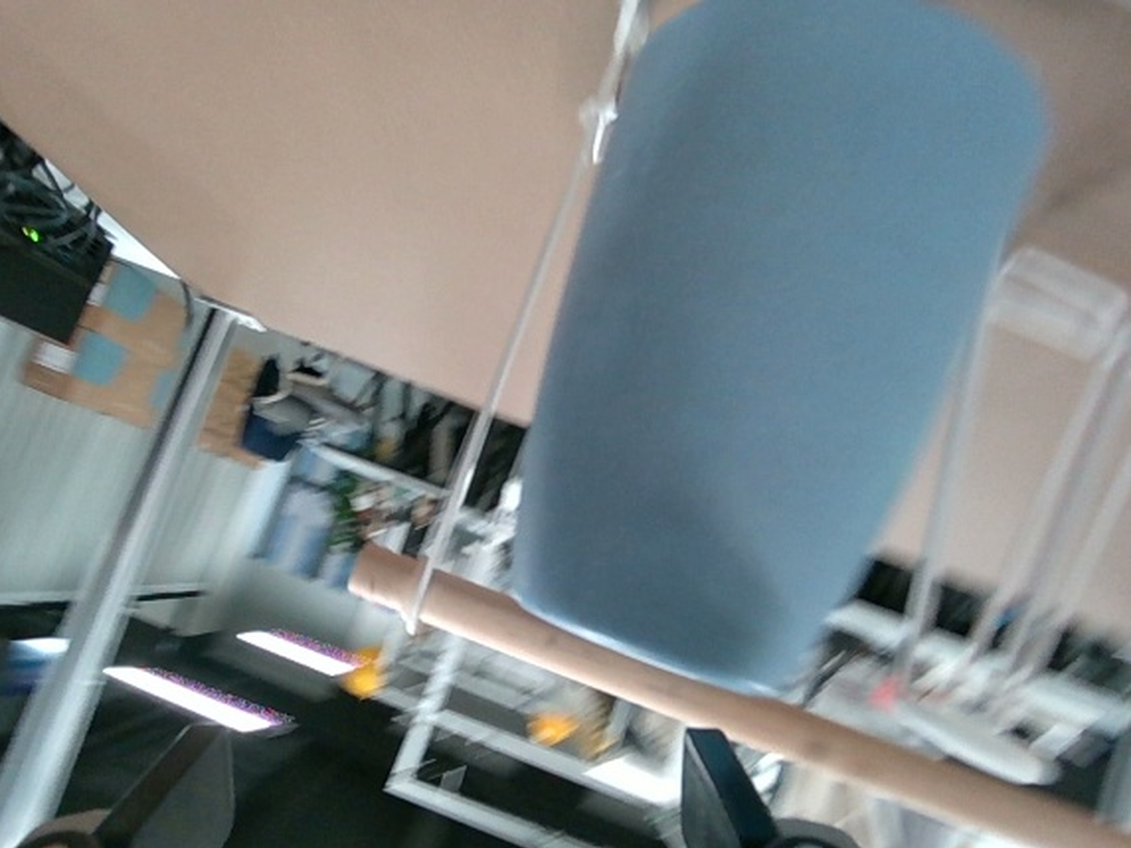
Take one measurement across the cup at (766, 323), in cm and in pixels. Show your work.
Actual size: about 6.7 cm
Endpoints: (576, 253), (943, 389)
Size in the image = sqrt((943 - 576)^2 + (389 - 253)^2) = 391 px
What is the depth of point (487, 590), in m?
0.191
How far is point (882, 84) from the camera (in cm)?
11.0
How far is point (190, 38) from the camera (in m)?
0.322
